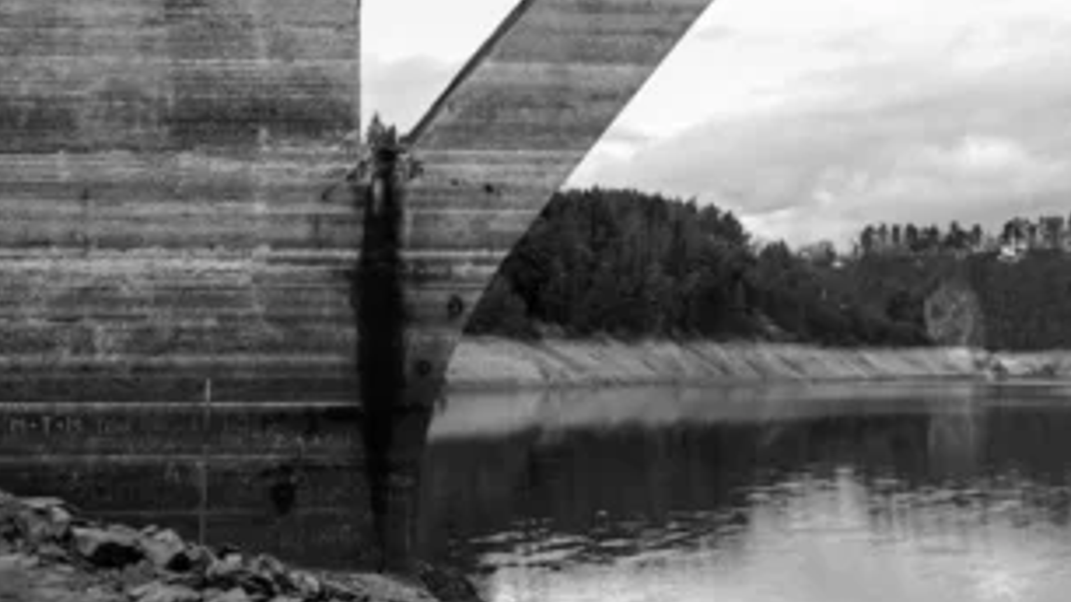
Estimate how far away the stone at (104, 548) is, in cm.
889.8
